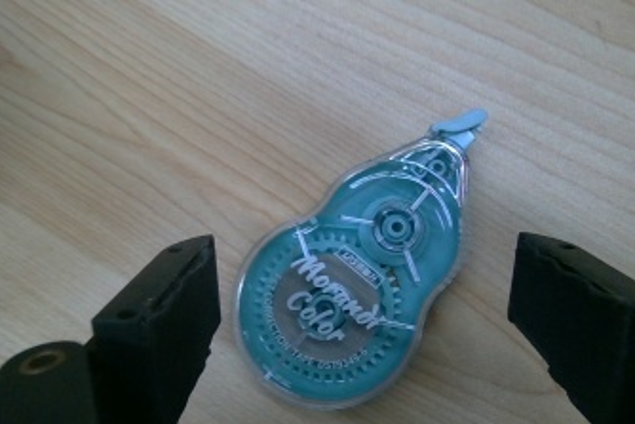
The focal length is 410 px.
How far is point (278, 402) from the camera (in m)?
0.119
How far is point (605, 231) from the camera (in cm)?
12.0
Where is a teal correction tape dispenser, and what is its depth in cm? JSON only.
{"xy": [346, 272], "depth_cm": 10.5}
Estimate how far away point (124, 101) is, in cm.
12.9
